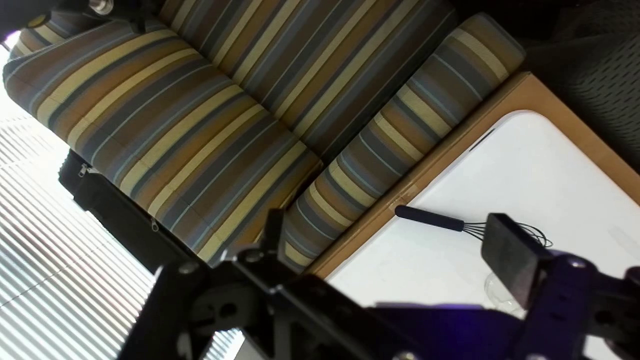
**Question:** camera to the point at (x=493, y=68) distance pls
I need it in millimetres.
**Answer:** 658

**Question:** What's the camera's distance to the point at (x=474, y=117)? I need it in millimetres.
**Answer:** 681

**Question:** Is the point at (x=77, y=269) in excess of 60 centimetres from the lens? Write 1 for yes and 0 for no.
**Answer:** 1

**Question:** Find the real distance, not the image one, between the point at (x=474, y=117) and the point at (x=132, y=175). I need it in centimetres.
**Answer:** 69.7

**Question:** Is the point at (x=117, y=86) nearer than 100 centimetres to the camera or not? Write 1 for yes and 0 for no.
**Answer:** 1

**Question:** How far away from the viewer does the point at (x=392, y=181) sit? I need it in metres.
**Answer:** 0.757

